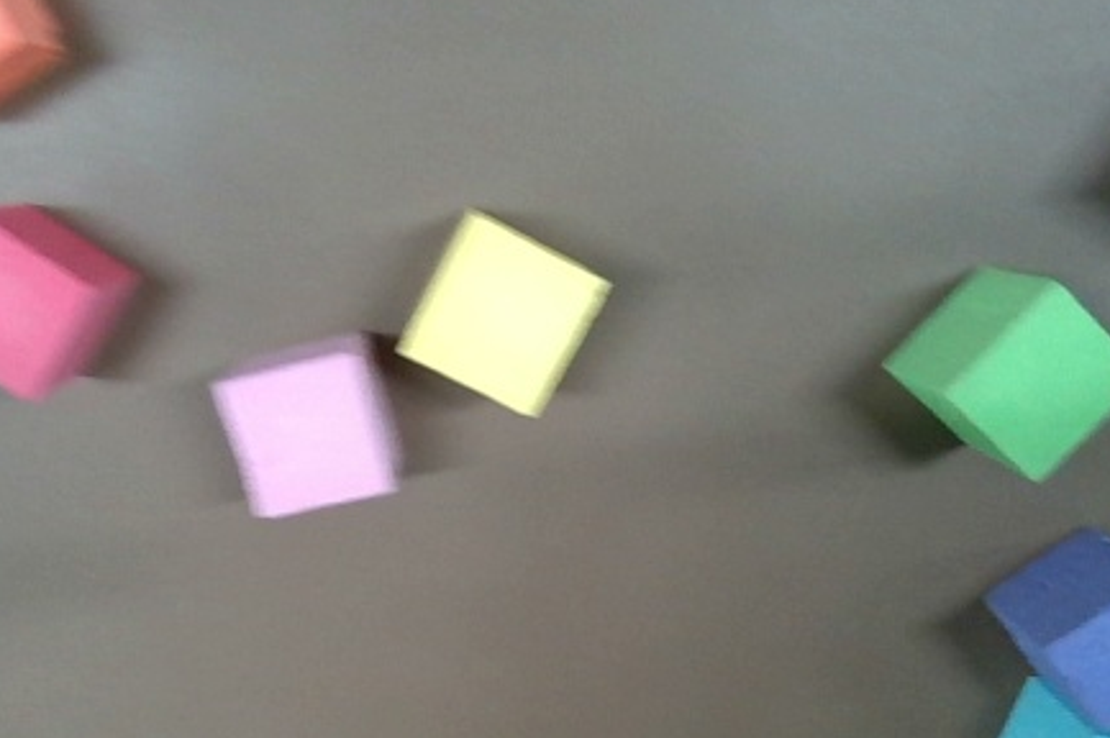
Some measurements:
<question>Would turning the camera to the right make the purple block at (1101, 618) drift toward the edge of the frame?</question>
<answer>No.</answer>
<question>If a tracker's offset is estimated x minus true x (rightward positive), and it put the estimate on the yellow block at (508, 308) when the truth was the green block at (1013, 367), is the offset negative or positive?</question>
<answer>Negative.</answer>
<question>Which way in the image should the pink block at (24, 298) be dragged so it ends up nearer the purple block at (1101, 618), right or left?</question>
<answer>Right.</answer>
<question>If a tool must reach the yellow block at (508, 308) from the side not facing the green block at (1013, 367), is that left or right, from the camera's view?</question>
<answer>Left.</answer>
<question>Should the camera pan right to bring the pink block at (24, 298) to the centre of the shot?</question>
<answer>No.</answer>
